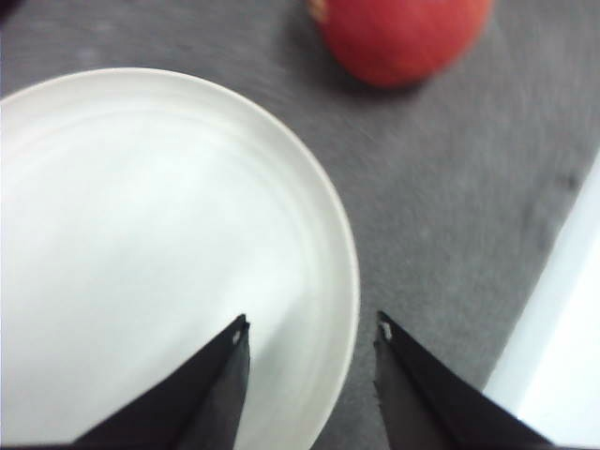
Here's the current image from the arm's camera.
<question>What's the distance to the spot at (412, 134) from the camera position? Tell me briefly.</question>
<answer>23 cm from the camera.</answer>
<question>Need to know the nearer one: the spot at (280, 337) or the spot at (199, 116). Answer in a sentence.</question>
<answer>The spot at (280, 337) is nearer the lens.</answer>
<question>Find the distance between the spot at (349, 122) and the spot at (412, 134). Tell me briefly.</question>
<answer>Around 3 cm.</answer>
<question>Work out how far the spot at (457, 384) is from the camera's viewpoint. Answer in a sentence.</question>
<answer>It's roughly 9 cm from the lens.</answer>
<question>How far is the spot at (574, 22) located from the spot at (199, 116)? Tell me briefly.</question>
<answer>Looks like 22 cm.</answer>
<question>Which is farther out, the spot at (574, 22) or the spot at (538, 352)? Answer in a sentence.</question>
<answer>The spot at (574, 22), it's more distant.</answer>
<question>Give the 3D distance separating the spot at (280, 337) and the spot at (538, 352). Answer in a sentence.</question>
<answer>My estimate is 12 cm.</answer>
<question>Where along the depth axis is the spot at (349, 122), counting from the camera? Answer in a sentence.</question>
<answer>It's about 23 cm away.</answer>
